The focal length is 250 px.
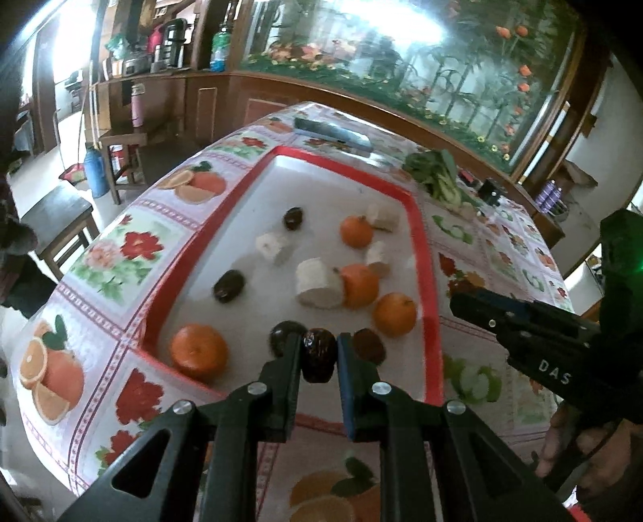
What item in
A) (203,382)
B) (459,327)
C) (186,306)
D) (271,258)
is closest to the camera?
(203,382)

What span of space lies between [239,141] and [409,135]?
1.105 metres

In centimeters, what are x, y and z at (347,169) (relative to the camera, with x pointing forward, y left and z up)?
(30.7, -4.0, 14.4)

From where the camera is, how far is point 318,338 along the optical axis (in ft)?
0.362

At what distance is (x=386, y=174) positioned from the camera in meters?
0.399

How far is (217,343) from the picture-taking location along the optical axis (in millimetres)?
132

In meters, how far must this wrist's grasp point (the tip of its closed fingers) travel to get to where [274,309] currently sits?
0.062

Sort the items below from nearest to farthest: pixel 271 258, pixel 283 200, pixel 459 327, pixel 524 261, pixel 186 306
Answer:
pixel 186 306
pixel 271 258
pixel 459 327
pixel 283 200
pixel 524 261

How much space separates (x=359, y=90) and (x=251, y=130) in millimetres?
1021

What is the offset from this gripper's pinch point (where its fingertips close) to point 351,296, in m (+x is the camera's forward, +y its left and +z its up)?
(0.057, -0.026, 0.020)

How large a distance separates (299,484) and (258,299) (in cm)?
13.6

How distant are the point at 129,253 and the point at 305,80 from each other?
50.82 inches

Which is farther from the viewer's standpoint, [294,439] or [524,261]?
[524,261]

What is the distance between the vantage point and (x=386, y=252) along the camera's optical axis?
8.89 inches

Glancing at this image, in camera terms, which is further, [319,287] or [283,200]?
[283,200]

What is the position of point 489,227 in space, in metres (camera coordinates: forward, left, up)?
(0.417, -0.358, 0.102)

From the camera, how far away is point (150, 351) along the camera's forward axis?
123mm

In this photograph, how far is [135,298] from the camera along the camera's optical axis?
15.1 cm

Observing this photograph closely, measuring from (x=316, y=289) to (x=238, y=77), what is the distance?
139.0 centimetres

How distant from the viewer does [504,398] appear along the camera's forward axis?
18.7 centimetres

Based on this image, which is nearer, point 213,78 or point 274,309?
point 274,309

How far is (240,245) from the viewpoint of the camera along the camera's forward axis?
211mm

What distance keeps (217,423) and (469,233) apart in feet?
1.425

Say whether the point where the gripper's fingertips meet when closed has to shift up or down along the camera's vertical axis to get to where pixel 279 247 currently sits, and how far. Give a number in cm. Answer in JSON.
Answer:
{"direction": "up", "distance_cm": 5.8}

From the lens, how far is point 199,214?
0.219 m

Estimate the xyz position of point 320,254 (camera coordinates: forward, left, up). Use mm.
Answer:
(232, -3, 21)

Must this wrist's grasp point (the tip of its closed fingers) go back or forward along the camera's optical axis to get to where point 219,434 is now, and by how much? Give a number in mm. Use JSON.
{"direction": "back", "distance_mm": 79}
